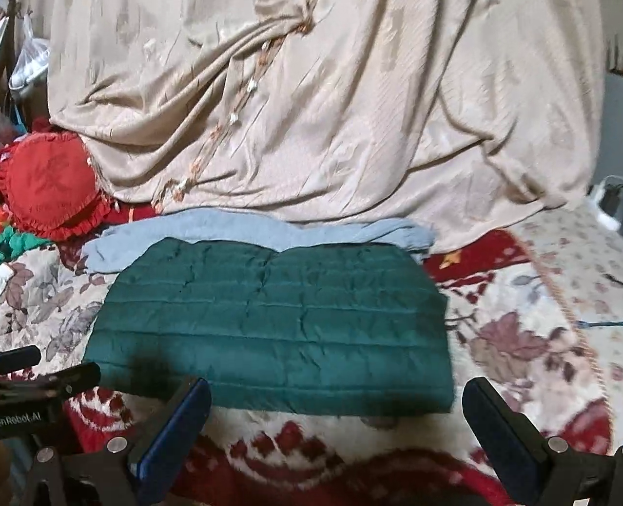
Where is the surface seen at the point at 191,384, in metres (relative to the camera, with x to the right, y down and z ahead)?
(-0.045, 0.046, 0.096)

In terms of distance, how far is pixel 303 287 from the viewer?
0.355 metres

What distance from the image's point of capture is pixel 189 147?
66.3 centimetres

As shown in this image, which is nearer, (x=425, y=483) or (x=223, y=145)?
(x=425, y=483)

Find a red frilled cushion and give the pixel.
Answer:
[47, 183]

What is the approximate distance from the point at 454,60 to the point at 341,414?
0.751 metres

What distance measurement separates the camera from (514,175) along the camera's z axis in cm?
53.1

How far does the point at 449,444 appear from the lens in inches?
10.03

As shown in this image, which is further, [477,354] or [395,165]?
[395,165]

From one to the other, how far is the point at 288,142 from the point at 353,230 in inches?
9.90

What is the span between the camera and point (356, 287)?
14.22 inches

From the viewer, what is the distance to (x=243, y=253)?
442 mm

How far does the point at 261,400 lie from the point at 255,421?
46 millimetres

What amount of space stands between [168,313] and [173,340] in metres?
0.040

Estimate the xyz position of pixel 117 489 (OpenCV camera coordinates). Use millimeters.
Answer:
(-48, 53, 43)

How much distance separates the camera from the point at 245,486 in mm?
239

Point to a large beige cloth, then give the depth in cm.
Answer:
[330, 95], 60.4 cm

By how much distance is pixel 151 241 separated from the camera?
0.609m

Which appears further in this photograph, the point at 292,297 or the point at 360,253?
the point at 360,253
